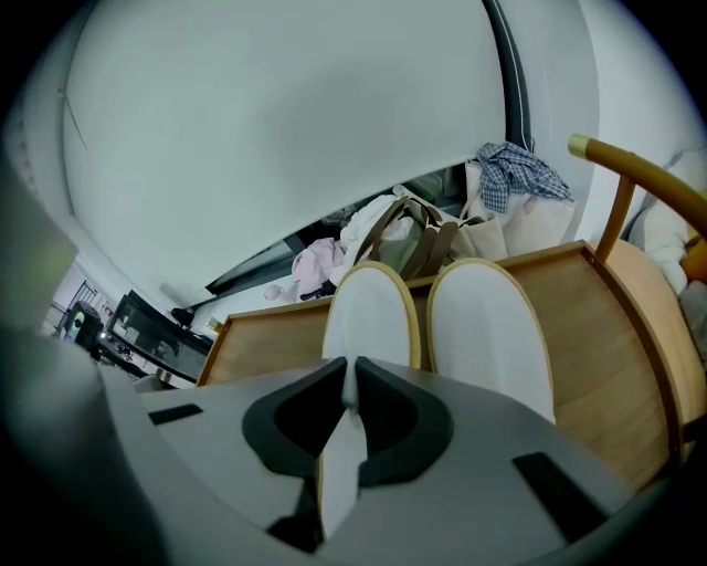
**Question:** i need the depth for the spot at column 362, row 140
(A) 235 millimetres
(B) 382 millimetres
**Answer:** B

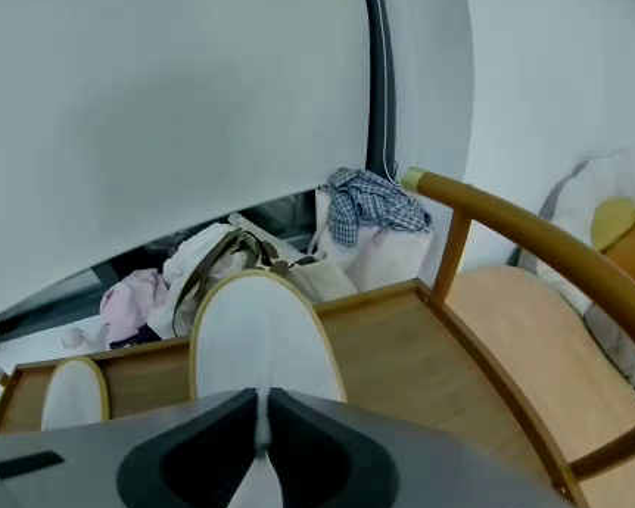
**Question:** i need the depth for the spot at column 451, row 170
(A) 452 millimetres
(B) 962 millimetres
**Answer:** A

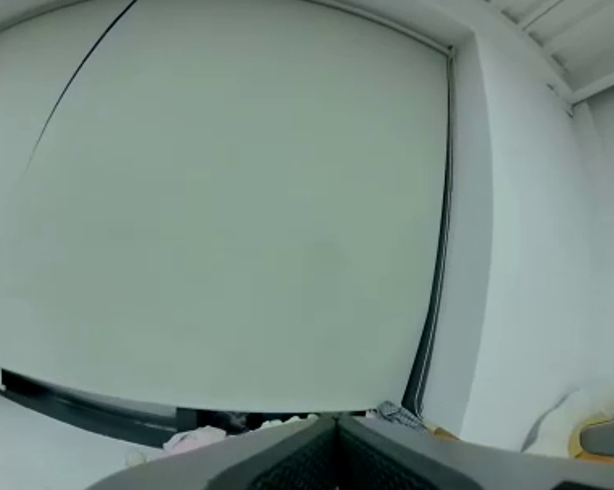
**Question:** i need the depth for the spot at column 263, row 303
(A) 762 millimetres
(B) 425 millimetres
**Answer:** A

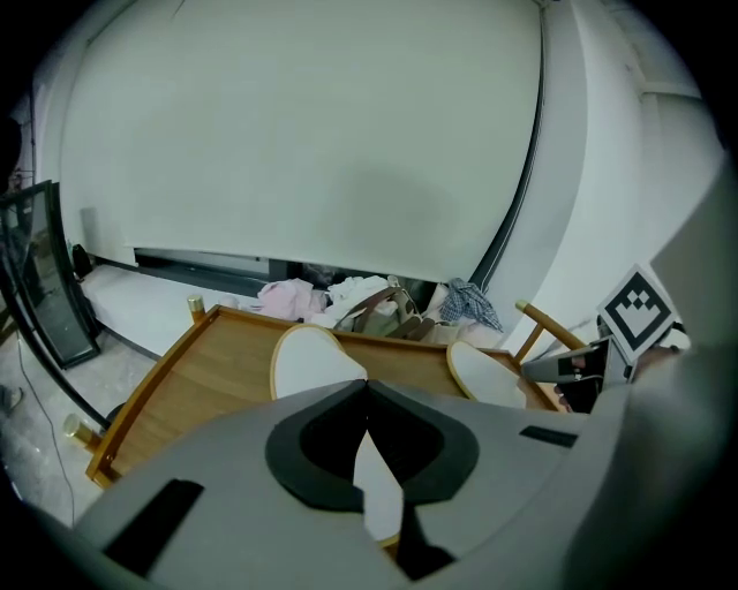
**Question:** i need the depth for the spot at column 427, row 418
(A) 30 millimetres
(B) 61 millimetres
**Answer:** B

